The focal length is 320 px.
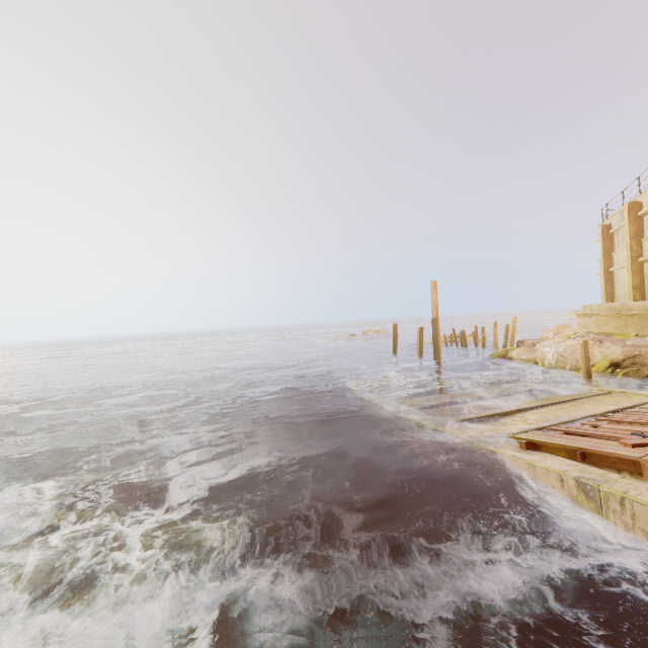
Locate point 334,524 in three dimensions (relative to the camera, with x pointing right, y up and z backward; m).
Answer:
(0.19, -3.68, -5.94)

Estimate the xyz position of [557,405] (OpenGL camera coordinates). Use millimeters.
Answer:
(6567, -2294, -9117)

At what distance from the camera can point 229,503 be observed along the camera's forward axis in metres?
6.62

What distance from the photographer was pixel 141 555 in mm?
4715

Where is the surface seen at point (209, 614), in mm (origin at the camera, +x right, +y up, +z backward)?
(-1356, -3422, -3822)

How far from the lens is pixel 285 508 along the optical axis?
645 cm

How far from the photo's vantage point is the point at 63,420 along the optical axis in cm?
1497

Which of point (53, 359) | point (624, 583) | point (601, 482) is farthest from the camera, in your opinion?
point (53, 359)

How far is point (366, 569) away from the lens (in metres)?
4.68

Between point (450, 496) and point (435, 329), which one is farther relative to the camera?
point (435, 329)

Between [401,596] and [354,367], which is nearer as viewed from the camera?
[401,596]

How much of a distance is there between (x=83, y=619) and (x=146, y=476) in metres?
4.87

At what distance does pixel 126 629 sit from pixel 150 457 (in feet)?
23.5

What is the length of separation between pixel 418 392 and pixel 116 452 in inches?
426

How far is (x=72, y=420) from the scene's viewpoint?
48.8 ft

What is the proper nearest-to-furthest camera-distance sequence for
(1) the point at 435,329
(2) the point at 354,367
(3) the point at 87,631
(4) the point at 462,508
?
(3) the point at 87,631 → (4) the point at 462,508 → (1) the point at 435,329 → (2) the point at 354,367

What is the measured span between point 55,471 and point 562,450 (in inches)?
498

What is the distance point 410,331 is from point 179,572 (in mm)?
75939

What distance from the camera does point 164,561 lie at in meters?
4.53

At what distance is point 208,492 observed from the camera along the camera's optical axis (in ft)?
23.3

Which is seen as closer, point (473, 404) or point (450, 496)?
point (450, 496)

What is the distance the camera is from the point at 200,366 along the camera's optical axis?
33.4 meters

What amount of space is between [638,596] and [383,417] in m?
6.83
